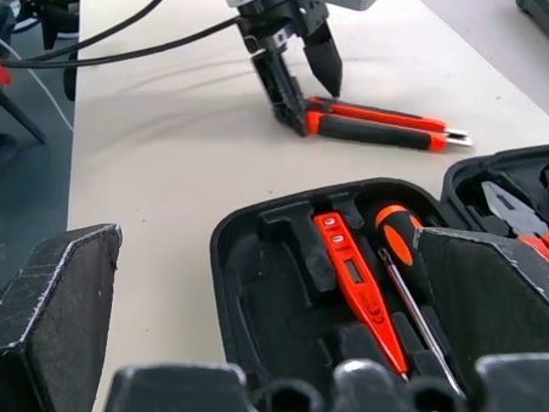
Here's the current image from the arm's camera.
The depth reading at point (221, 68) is 18.1 inches.
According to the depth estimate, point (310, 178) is 13.9 inches from the camera.
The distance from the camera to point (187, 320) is 10.5 inches.
